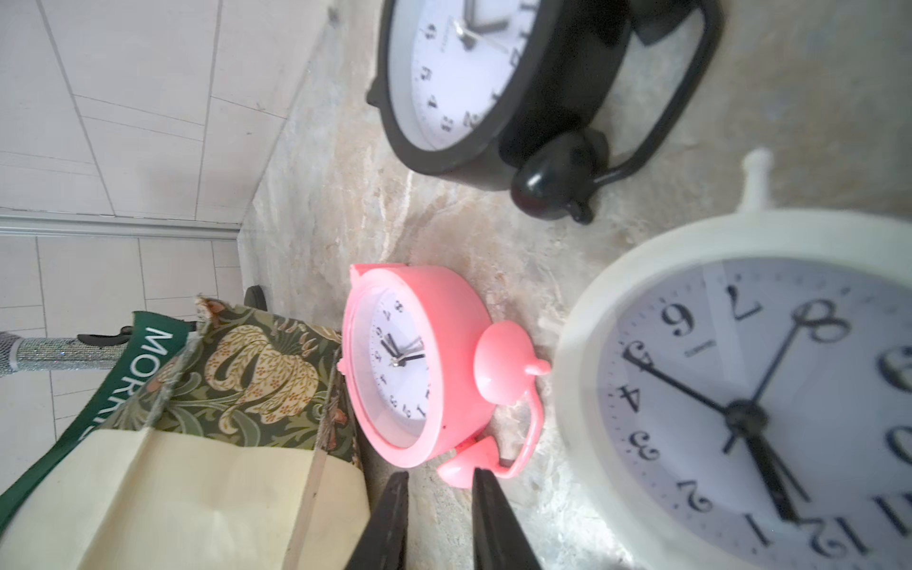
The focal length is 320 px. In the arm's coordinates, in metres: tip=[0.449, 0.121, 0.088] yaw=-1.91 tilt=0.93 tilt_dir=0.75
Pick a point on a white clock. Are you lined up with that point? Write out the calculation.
White clock: at (733, 361)
Going straight down, the gripper lands at: (569, 413)
Gap right in the picture ≈ 0.056 m
Gap up in the picture ≈ 0.039 m
Picture right, in the arm's axes = (cos(yaw), sin(yaw)) = (cos(-1.91), sin(-1.91)) = (-0.333, -0.943)
Picture up, in the arm's axes = (-sin(yaw), cos(yaw)) = (0.943, -0.333)
Move = gap right · picture right + gap up · picture up = 0.056 · (-0.333, -0.943) + 0.039 · (0.943, -0.333) = (0.018, -0.066) m
Target = tip + move = (0.449, 0.121) + (0.018, -0.066) = (0.467, 0.055) m
Distance to move = √(0.018² + (-0.066)²) = 0.068 m
Lined up (within 0.02 m)? 0.068 ≥ 0.02, so no
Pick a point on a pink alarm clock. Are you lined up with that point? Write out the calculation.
Pink alarm clock: at (432, 365)
Going straight down, the gripper lands at: (569, 413)
Gap right in the picture ≈ -0.042 m
Gap up in the picture ≈ 0.019 m
Picture right, in the arm's axes = (cos(yaw), sin(yaw)) = (cos(-1.91), sin(-1.91)) = (-0.333, -0.943)
Picture up, in the arm's axes = (-sin(yaw), cos(yaw)) = (0.943, -0.333)
Move = gap right · picture right + gap up · picture up = -0.042 · (-0.333, -0.943) + 0.019 · (0.943, -0.333) = (0.032, 0.033) m
Target = tip + move = (0.449, 0.121) + (0.032, 0.033) = (0.481, 0.154) m
Distance to move = √(0.032² + 0.033²) = 0.046 m
Lined up (within 0.02 m)? 0.046 ≥ 0.02, so no
